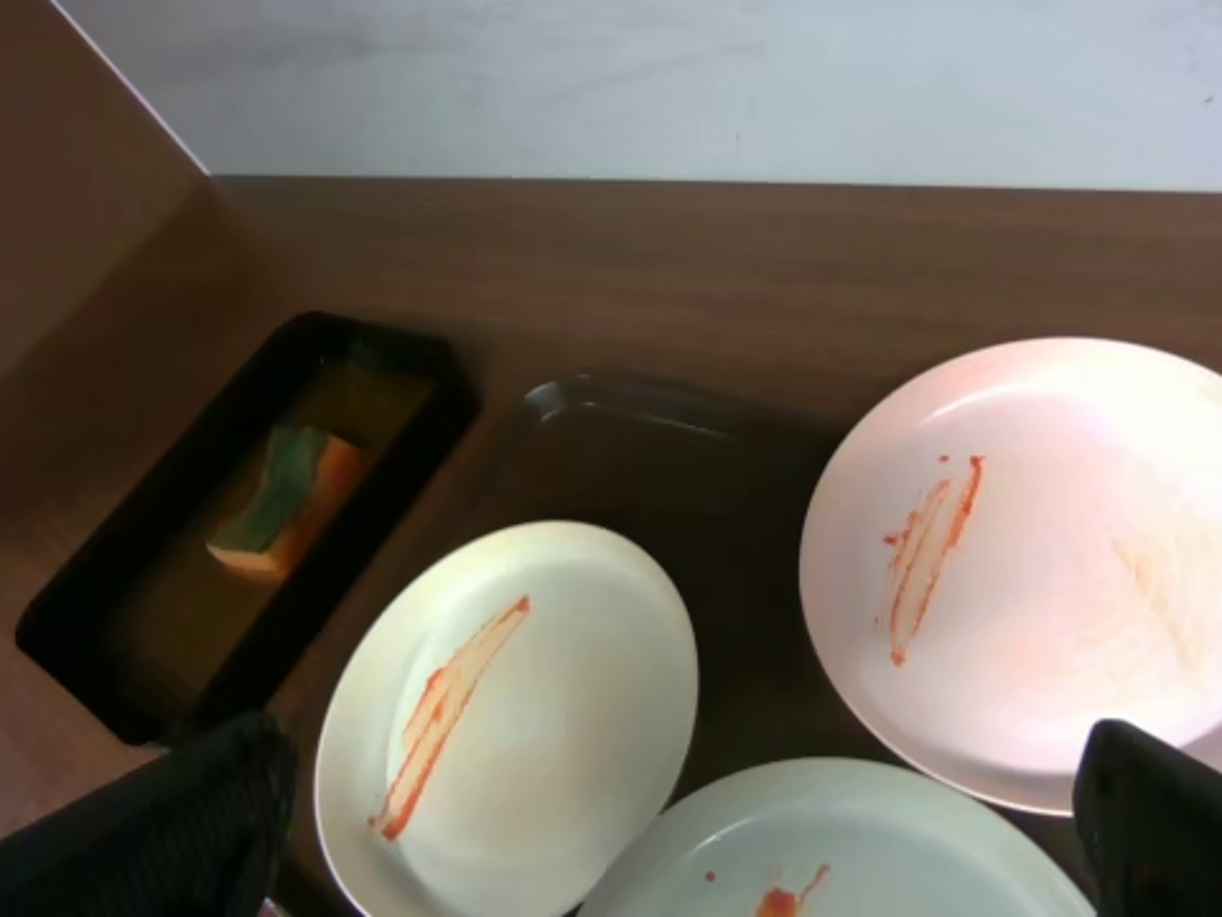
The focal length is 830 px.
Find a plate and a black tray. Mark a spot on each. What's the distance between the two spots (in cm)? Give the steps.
Plate: pixel (1080, 546), depth ~ 32.1 cm
Black tray: pixel (164, 638), depth ~ 48.9 cm
Gap across the image ~ 47.0 cm
Depth gap = 48.9 - 32.1 = 16.8 cm
Distance = sqrt(gap across the image**2 + depth gap**2) = sqrt(47.0**2 + 16.8**2) = 49.9 cm
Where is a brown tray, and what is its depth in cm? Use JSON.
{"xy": [650, 459], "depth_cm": 44.2}
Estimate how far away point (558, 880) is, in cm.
32.6
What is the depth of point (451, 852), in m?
0.349
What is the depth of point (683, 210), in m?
0.569
